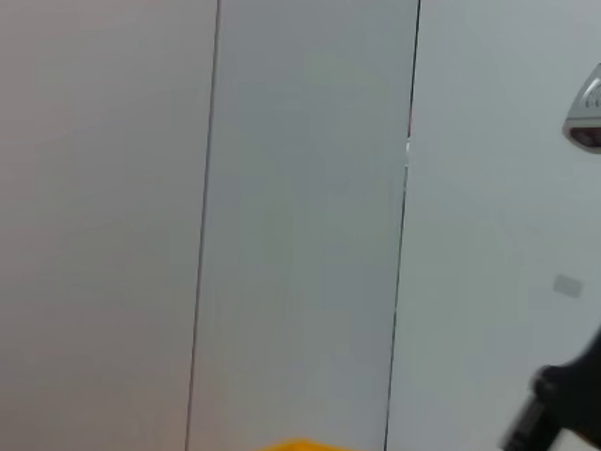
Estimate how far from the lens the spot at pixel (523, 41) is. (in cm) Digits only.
100.8

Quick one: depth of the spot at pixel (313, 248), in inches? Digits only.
33.6

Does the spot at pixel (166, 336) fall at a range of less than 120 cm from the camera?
Yes.

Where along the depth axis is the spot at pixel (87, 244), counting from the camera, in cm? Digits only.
57.0

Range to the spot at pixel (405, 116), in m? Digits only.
1.046

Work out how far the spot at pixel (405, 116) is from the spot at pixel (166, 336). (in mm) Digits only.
507

